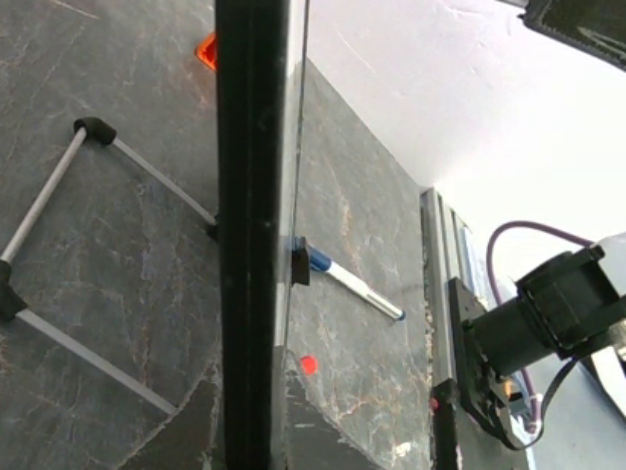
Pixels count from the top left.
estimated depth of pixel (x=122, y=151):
373 millimetres
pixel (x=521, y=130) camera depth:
857 millimetres
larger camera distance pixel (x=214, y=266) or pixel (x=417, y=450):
pixel (x=417, y=450)
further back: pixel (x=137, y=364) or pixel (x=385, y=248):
pixel (x=385, y=248)
